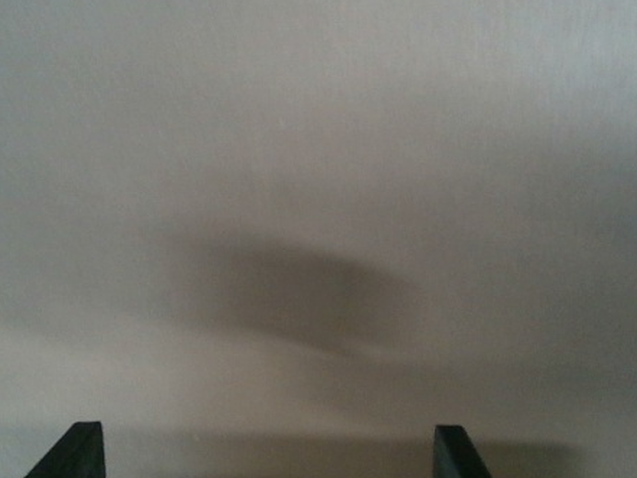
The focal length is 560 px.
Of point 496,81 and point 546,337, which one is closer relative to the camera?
point 496,81

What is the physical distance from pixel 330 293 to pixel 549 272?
0.245ft

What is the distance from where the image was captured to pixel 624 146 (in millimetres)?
172

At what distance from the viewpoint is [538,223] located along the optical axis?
0.183 meters

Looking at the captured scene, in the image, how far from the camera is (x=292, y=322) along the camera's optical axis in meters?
0.204

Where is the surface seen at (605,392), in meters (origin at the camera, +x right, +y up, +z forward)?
(0.105, -0.056, 0.207)

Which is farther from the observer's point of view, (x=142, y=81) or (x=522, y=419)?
(x=522, y=419)

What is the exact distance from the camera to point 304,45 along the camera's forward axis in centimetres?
16.7

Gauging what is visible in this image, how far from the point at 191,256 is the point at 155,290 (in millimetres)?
21

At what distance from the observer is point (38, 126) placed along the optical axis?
0.597 ft

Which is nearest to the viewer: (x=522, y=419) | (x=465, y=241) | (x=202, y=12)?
(x=202, y=12)

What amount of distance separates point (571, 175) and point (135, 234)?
146mm

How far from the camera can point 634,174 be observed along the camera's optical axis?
175mm

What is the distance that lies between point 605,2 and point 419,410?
0.493ft

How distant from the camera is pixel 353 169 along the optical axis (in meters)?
0.181

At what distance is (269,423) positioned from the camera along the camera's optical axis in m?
0.223

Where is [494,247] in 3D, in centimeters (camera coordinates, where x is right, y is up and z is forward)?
(5.8, -0.3, 18.8)

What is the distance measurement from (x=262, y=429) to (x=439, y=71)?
0.151m

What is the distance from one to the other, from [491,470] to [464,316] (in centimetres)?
7.3

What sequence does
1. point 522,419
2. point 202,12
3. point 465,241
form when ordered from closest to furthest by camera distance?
point 202,12
point 465,241
point 522,419

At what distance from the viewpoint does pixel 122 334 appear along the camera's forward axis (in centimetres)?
21.2

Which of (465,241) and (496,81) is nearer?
(496,81)

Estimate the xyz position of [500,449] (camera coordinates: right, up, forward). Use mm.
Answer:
(72, -83, 221)
